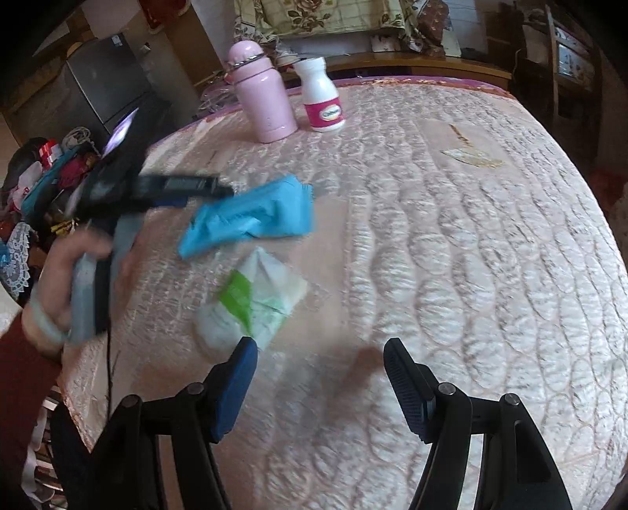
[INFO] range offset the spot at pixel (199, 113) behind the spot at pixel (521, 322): 142.8 cm.
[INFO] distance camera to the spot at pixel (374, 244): 16.9 cm.
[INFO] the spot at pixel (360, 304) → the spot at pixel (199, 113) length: 223.9 cm.
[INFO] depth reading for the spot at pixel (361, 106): 32.1 cm.
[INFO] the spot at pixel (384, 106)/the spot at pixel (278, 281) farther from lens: The spot at pixel (384, 106).
